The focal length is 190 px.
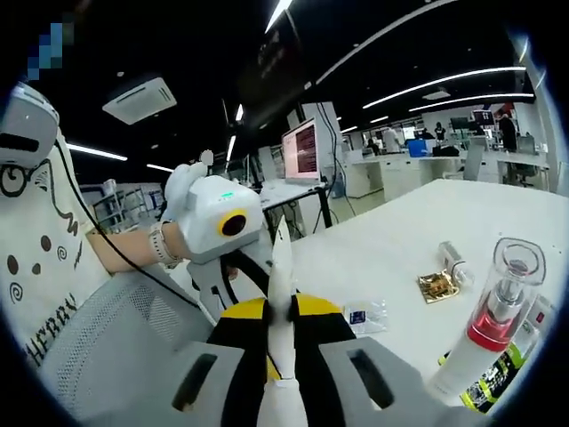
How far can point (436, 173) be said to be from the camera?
1.873m

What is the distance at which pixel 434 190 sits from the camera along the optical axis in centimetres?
63.3

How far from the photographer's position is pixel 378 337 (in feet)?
0.581

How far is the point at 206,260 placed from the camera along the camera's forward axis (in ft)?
0.524

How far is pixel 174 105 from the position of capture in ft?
7.269

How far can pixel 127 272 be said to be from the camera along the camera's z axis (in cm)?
19.9

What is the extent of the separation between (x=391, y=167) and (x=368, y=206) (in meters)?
0.758

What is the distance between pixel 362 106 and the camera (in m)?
4.134

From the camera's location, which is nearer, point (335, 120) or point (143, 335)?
point (143, 335)

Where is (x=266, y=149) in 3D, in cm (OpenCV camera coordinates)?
(-42.2, -175.9, 496.0)

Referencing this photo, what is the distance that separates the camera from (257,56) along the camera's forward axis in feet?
1.981

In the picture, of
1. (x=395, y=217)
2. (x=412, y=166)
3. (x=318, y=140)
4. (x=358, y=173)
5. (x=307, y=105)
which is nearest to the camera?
(x=395, y=217)

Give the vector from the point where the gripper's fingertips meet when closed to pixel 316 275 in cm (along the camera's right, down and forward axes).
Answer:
(6.1, 7.0, 23.7)

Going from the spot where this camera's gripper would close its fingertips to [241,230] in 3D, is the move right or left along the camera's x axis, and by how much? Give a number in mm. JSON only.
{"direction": "left", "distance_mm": 46}

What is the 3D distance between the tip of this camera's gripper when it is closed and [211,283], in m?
0.080

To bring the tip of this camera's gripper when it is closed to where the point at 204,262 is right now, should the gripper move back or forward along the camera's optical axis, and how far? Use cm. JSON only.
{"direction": "forward", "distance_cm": 3.3}

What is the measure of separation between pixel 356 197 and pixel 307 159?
3086 millimetres

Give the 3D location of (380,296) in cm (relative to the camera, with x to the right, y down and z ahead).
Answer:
(15.7, 13.1, 24.7)

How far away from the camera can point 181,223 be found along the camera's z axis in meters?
0.150

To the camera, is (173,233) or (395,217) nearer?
(173,233)

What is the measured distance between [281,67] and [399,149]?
399.3cm

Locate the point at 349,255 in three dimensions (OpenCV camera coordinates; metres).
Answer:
(0.155, 0.095, 0.400)

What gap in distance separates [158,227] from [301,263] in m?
0.316

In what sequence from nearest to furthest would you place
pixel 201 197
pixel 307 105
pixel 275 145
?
pixel 201 197 → pixel 307 105 → pixel 275 145

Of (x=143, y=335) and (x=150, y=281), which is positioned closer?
(x=143, y=335)

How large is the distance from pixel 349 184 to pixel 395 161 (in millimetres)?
1214

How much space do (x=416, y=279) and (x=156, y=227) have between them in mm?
411
